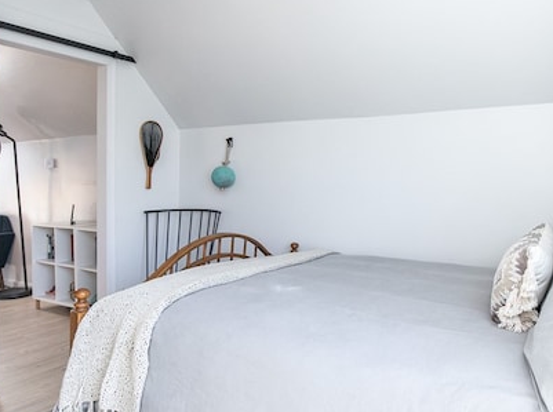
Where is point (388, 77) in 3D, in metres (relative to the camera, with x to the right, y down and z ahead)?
(0.71, -0.82, 2.88)

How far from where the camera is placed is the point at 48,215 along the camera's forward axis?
5.36 meters

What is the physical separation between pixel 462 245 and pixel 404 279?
77 centimetres

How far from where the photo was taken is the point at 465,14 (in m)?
2.34

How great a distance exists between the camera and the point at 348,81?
3053 millimetres

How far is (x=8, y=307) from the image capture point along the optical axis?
482 centimetres

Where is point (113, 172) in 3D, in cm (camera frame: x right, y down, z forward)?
(-121, -26, 374)

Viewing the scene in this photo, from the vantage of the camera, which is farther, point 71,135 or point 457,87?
point 71,135

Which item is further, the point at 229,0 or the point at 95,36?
the point at 95,36

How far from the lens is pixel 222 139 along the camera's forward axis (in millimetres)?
4046

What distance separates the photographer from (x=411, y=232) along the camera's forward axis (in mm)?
3068

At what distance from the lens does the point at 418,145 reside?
3018 mm

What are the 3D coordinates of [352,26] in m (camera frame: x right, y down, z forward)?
(0.45, -1.07, 2.71)

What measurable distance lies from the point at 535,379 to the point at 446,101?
2.08 metres

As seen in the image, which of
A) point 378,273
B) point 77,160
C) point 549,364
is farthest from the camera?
point 77,160

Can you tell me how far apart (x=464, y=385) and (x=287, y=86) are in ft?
8.39

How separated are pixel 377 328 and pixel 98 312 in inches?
43.6

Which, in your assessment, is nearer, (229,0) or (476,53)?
(476,53)

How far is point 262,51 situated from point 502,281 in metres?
2.24

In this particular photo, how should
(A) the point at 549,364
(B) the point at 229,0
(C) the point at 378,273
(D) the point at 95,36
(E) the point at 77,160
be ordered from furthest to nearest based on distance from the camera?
(E) the point at 77,160
(D) the point at 95,36
(B) the point at 229,0
(C) the point at 378,273
(A) the point at 549,364

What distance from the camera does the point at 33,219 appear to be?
5547 millimetres

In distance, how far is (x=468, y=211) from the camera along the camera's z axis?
9.27ft

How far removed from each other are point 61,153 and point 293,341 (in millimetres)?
4426
